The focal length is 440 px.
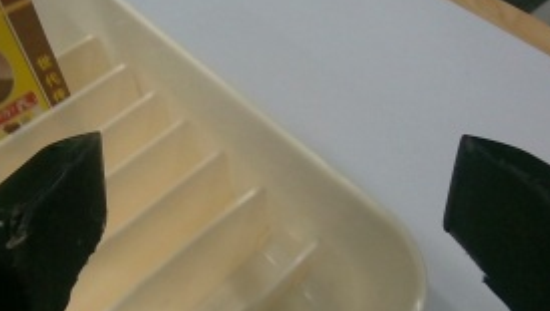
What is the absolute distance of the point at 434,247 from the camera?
246mm

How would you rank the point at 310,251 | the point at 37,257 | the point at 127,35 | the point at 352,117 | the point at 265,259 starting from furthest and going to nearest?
the point at 352,117 > the point at 265,259 > the point at 127,35 > the point at 310,251 > the point at 37,257

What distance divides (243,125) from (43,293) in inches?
4.63

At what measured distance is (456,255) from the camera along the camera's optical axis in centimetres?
24.5

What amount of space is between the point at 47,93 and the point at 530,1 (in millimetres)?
1575

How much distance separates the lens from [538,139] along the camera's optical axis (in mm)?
292

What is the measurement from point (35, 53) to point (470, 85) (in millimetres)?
273

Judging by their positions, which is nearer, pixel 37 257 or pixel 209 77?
pixel 37 257

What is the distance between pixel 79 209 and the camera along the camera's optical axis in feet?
0.25

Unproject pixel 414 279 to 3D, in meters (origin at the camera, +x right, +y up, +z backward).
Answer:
(0.042, -0.038, -0.140)

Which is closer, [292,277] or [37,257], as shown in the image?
[37,257]

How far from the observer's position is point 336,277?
0.568 feet

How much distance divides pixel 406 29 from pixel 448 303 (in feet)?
0.66

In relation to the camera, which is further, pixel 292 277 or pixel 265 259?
pixel 265 259

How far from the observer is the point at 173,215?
0.598ft

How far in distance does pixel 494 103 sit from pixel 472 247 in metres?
0.25

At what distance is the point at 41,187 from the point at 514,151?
0.08 meters

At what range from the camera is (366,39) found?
329 millimetres

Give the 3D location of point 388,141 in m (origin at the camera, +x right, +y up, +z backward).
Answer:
(0.070, 0.009, -0.282)

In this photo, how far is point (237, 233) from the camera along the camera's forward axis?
0.19 meters

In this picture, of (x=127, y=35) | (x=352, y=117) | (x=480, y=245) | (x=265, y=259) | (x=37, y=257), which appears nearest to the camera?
(x=37, y=257)

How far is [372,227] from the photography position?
0.15 meters

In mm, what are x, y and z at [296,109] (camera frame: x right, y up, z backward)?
(13, 31, -290)
